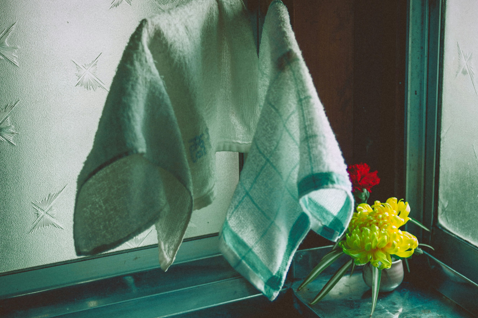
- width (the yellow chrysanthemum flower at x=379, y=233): 10 cm.
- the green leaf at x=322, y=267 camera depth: 100 cm.
